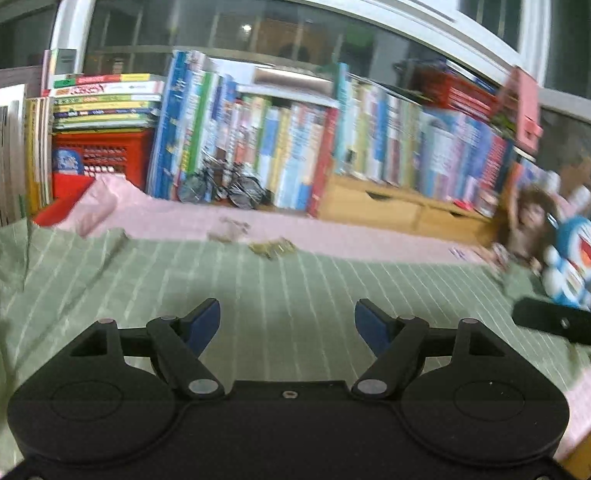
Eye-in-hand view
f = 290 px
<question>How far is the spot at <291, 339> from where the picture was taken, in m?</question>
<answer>Close to 0.291 metres.</answer>
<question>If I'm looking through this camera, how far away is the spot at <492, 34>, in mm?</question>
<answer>It's about 556 millimetres away.</answer>
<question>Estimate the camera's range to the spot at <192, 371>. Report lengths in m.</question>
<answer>It's roughly 0.064 metres from the lens.</answer>
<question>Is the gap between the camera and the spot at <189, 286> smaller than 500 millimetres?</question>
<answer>yes</answer>
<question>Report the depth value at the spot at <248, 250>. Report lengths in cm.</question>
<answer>Depth: 42.6 centimetres.</answer>
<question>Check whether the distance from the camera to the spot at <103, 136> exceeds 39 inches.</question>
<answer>no</answer>
